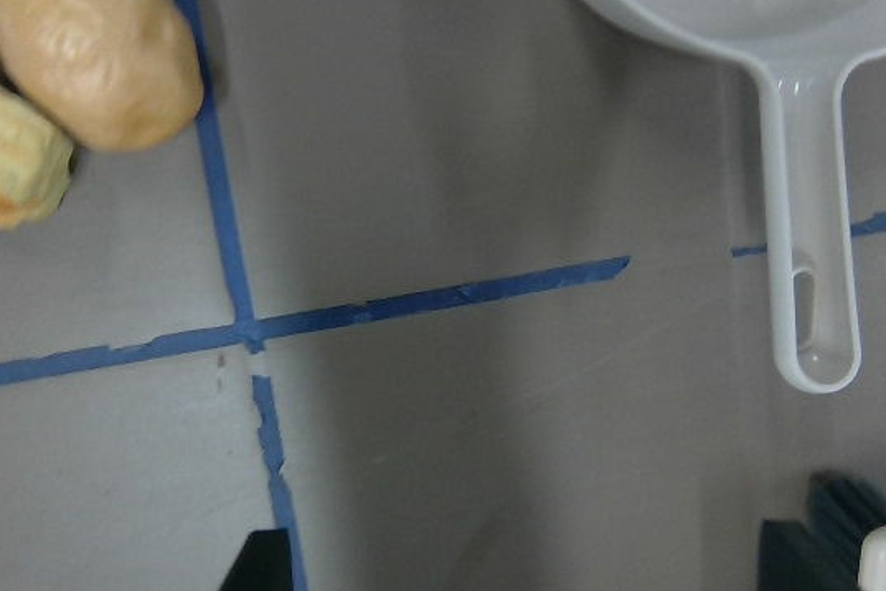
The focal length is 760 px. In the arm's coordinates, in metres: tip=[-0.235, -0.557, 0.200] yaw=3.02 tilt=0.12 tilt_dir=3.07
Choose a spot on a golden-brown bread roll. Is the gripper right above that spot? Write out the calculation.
Golden-brown bread roll: pixel (94, 45)
Going straight down, the gripper lands at: (436, 346)
Error right in the picture ≈ -0.127 m
Error up in the picture ≈ 0.131 m
Picture right, in the arm's axes = (cos(yaw), sin(yaw)) = (cos(3.02), sin(3.02)) = (-0.993, 0.121)
Picture up, in the arm's axes = (-sin(yaw), cos(yaw)) = (-0.121, -0.993)
Move = error right * picture right + error up * picture up = -0.127 * (-0.993, 0.121) + 0.131 * (-0.121, -0.993) = (0.110, -0.145) m
Goal = tip + move = (-0.235, -0.557) + (0.110, -0.145) = (-0.125, -0.702) m
Distance to move = sqrt(0.110^2 + (-0.145)^2) = 0.182 m
Lined up (within 0.02 m)? 0.182 >= 0.02, so no
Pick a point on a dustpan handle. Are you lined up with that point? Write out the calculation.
Dustpan handle: pixel (805, 190)
Going straight down, the gripper lands at: (436, 346)
Error right in the picture ≈ 0.143 m
Error up in the picture ≈ 0.071 m
Picture right, in the arm's axes = (cos(yaw), sin(yaw)) = (cos(3.02), sin(3.02)) = (-0.993, 0.121)
Picture up, in the arm's axes = (-sin(yaw), cos(yaw)) = (-0.121, -0.993)
Move = error right * picture right + error up * picture up = 0.143 * (-0.993, 0.121) + 0.071 * (-0.121, -0.993) = (-0.151, -0.053) m
Goal = tip + move = (-0.235, -0.557) + (-0.151, -0.053) = (-0.386, -0.610) m
Distance to move = sqrt((-0.151)^2 + (-0.053)^2) = 0.160 m
Lined up (within 0.02 m)? 0.160 >= 0.02, so no
